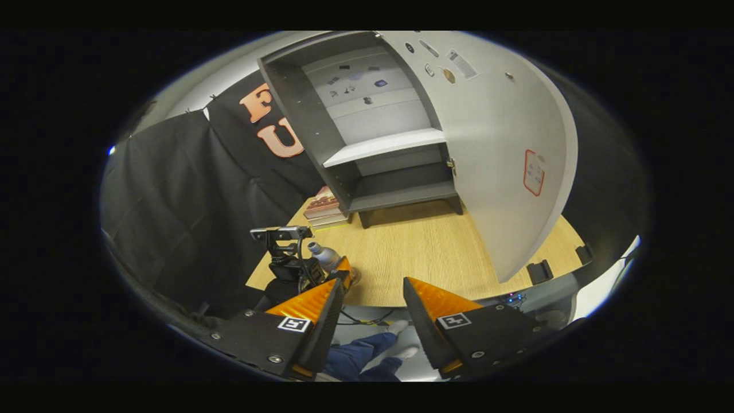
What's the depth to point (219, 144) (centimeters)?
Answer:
Approximately 91.6 cm
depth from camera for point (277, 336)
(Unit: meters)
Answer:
Approximately 0.063 m
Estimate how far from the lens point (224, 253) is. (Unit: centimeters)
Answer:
Approximately 121.8 cm
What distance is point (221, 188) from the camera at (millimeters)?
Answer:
Approximately 1099 mm
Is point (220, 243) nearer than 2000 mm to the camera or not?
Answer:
Yes
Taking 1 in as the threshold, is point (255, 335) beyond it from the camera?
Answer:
Yes
